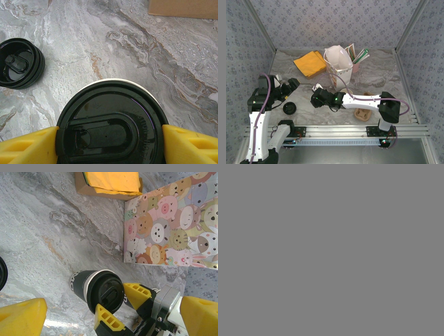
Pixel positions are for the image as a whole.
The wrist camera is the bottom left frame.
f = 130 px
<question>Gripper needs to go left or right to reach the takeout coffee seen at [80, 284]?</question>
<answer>The takeout coffee seen at [80, 284]? left.</answer>
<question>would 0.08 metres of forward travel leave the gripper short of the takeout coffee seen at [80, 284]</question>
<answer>Yes</answer>
